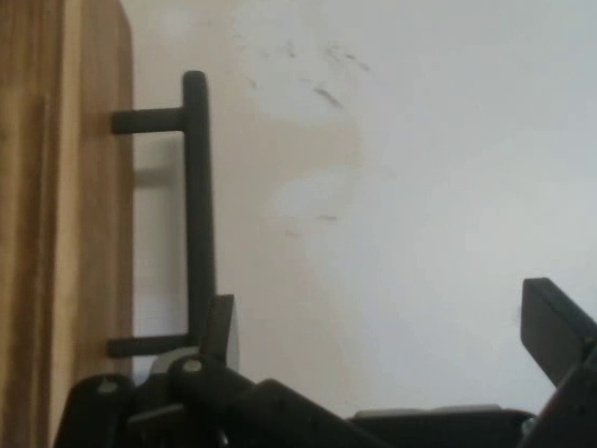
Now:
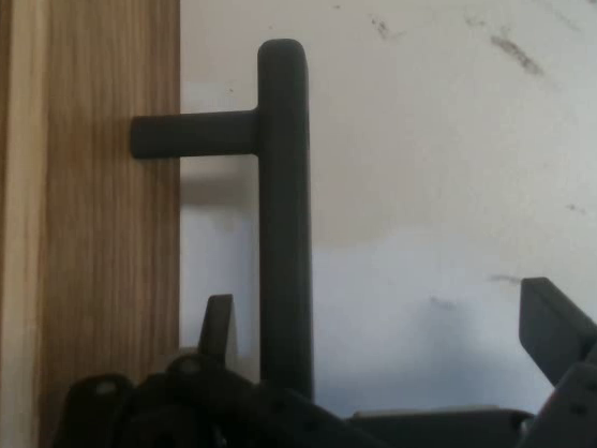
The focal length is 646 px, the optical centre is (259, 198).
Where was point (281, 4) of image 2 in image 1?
[193, 70]
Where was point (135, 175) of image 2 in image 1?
[112, 146]
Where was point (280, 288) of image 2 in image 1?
[195, 194]
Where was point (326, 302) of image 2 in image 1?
[223, 237]
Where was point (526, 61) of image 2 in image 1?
[333, 100]
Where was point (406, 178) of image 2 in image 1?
[269, 165]
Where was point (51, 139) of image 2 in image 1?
[83, 102]
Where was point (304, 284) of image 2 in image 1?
[208, 192]
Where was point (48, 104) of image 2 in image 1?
[82, 86]
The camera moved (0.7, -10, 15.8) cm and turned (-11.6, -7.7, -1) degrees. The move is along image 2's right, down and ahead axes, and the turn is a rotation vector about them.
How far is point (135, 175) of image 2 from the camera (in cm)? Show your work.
Same point in image 1: (112, 146)
Lens distortion: small
Corrected for the turn = (112, 146) rotated by (11.6, 7.7, 1) degrees = (200, 11)
Shift in y = 11 - 175 = -164 px
Pixels from centre = 11 - 198 = -187 px
Depth = (focal length * move down - pixels from centre * move ahead) / shift = (646 * (-10) - (-187) * 15.8) / (-164) = (-6460 - (-2954.6)) / (-164) = -3505.4 / (-164) = 21.4 cm
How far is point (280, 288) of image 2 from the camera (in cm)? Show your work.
Same point in image 1: (195, 194)
Lens distortion: small
Corrected for the turn = (195, 194) rotated by (11.6, 7.7, 1) degrees = (283, 61)
Shift in y = 61 - 288 = -227 px
Pixels from centre = 61 - 198 = -137 px
Depth = (focal length * move down - pixels from centre * move ahead) / shift = (646 * (-10) - (-137) * 15.8) / (-227) = (-6460 - (-2164.6)) / (-227) = -4295.4 / (-227) = 18.9 cm
